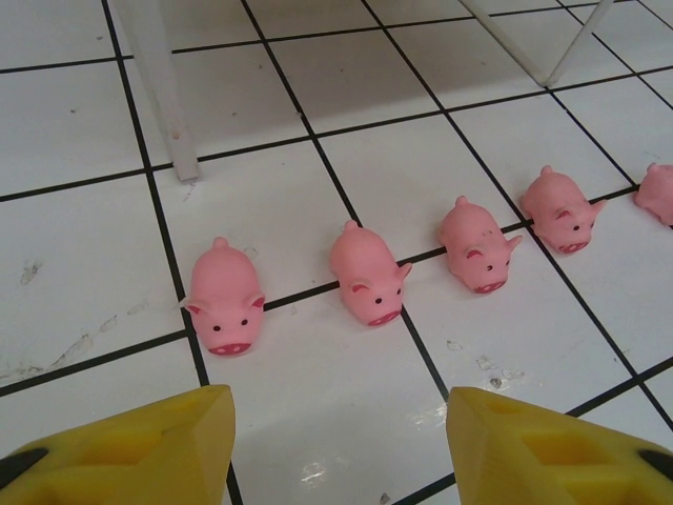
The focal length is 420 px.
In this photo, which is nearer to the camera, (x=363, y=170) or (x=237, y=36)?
(x=363, y=170)

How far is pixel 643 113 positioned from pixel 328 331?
0.317 metres

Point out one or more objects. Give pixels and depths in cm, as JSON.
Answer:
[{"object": "white shelf leg", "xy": [158, 89], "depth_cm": 17.7}]

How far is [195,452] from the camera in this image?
0.228 feet

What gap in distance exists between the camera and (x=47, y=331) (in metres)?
0.181

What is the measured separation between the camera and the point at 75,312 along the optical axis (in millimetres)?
187

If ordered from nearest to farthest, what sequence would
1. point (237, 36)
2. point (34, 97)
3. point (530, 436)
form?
point (530, 436)
point (34, 97)
point (237, 36)

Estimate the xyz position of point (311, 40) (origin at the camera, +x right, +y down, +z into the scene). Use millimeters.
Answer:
(-17, -162, 313)

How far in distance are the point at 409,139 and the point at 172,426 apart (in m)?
0.242

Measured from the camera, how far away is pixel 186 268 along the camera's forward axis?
0.675ft

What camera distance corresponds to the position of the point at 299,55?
0.302 metres

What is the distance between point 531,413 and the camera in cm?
7.6

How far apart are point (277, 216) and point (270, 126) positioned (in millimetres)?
69

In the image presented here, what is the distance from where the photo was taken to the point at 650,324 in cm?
22.8

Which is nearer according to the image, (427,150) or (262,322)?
(262,322)

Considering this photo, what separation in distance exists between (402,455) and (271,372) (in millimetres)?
66

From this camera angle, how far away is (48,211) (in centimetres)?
21.0

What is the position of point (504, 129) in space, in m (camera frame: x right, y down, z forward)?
(0.120, -0.088, 0.293)
